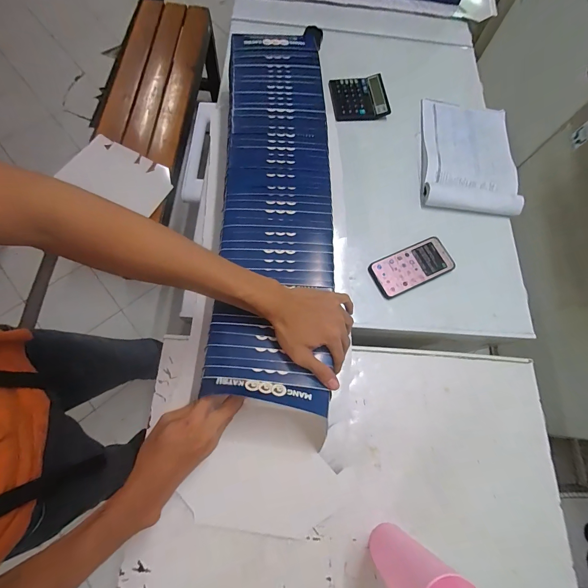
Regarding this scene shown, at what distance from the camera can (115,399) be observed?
4.105 ft

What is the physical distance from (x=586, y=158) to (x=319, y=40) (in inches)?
40.97

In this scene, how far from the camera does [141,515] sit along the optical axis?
1.134 ft

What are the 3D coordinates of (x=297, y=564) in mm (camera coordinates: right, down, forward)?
(5, 388, 438)

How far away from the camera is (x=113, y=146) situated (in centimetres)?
110.6

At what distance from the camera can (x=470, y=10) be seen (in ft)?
3.00

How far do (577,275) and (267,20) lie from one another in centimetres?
126.8

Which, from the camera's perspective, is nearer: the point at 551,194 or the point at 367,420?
the point at 367,420

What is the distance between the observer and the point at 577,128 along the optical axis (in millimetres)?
1114

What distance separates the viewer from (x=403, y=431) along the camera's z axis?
51.9cm

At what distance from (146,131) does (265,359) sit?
1.29 m

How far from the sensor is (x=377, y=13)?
0.88m

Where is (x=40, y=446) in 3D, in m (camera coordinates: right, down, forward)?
(-0.365, 0.220, 0.439)

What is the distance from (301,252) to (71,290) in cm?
132.6

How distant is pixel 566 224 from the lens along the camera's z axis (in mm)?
1125

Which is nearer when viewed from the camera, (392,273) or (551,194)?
(392,273)

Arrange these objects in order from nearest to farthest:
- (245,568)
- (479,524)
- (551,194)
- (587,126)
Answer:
(245,568)
(479,524)
(587,126)
(551,194)

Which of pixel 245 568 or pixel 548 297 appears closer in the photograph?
pixel 245 568

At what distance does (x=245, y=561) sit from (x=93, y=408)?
1082mm

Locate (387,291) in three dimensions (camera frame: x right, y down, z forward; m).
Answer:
(0.179, -0.004, 0.587)

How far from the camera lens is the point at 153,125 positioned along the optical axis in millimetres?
1264

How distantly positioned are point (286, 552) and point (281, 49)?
2.916ft

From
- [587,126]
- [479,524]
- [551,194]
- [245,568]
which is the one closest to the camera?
[245,568]
